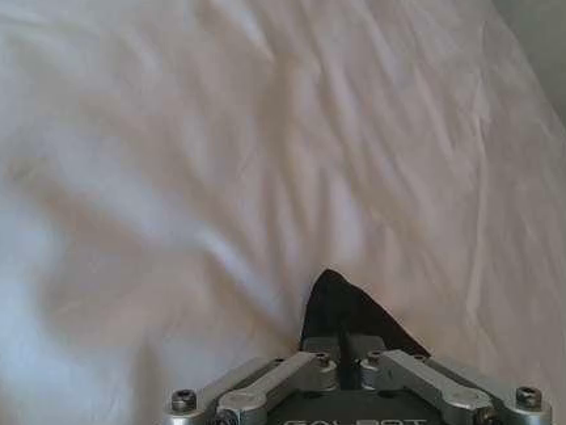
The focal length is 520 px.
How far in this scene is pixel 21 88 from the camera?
0.586ft

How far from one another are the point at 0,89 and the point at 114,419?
11.1cm

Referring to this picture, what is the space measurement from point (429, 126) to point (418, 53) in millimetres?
153

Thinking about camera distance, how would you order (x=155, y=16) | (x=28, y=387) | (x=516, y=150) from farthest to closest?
(x=516, y=150), (x=155, y=16), (x=28, y=387)

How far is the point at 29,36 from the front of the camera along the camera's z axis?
195 millimetres

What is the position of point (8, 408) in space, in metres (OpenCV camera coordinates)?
(-0.072, 0.051, 0.137)

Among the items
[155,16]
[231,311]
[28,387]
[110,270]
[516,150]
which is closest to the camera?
[28,387]

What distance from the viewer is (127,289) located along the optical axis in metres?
0.174

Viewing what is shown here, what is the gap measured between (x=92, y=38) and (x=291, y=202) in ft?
0.361

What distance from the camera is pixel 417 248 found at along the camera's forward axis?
334 millimetres

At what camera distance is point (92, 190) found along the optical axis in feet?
0.583

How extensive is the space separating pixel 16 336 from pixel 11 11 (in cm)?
12.9

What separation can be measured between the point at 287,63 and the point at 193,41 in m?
0.081

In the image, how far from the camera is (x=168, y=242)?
191 mm

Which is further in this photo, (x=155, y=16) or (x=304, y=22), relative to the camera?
(x=304, y=22)

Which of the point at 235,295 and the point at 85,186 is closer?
the point at 85,186

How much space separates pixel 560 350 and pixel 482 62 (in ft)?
1.460

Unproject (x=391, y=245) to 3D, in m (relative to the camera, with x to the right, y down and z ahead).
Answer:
(0.064, 0.020, 0.301)

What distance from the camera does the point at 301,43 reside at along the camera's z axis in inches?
13.78

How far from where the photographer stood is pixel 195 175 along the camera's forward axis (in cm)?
21.1

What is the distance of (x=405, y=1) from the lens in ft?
2.074

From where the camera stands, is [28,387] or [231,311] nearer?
[28,387]

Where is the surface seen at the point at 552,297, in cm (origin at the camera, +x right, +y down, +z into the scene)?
(28.1, 8.8, 52.1)
